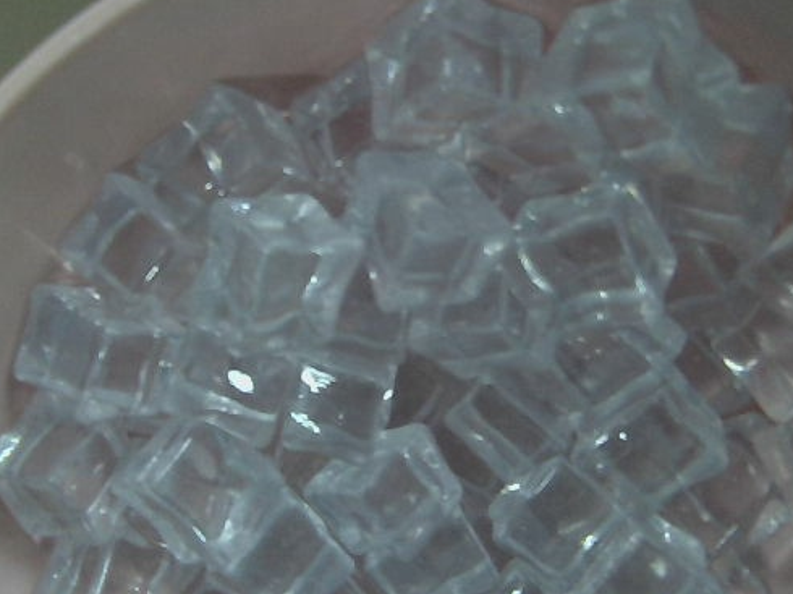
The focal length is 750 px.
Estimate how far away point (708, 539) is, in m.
0.16
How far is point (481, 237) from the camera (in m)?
0.15
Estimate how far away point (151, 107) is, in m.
0.15
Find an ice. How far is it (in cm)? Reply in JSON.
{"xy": [428, 89], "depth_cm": 15.0}
